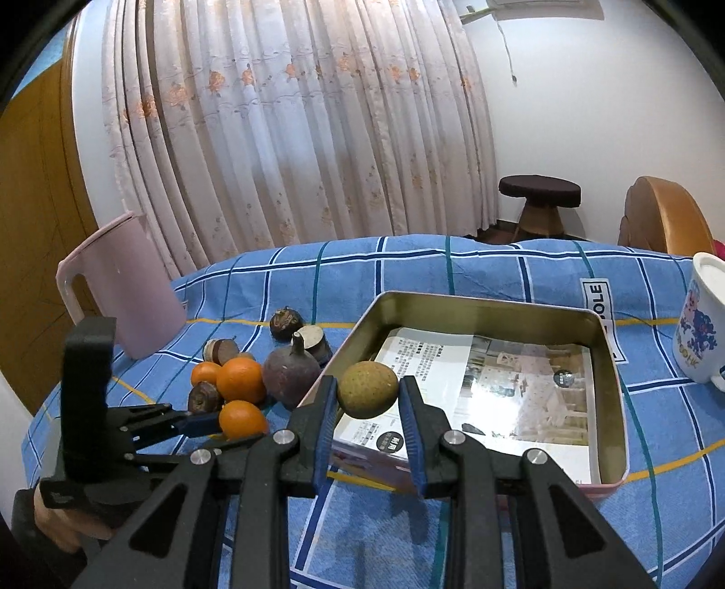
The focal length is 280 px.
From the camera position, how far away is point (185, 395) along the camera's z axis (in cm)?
25.2

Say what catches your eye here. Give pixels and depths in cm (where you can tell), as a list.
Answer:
- open tin box [610,408]
- brownish-green round fruit [367,388]: 11.1 cm
- blue checked tablecloth [408,263]: 29.0 cm

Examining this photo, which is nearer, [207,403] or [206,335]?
[207,403]

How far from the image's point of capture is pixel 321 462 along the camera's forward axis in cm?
7.6

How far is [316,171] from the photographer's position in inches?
42.55

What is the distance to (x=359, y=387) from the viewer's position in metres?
0.111

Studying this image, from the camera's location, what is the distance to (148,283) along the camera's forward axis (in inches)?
12.97

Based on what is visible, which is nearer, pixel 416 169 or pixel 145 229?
pixel 145 229

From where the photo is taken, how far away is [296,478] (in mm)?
64

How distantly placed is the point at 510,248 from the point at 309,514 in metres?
0.296

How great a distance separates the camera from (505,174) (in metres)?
1.966

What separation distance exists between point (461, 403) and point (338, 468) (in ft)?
0.332

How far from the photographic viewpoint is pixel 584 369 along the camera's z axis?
0.572 ft

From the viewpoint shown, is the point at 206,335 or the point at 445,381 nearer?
the point at 445,381

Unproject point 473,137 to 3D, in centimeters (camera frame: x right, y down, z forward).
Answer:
(82.2, -132.8, 169.2)

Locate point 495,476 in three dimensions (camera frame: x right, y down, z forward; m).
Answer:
(0.037, 0.047, 0.062)

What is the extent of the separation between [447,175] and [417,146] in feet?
1.273

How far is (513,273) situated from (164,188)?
1.030m
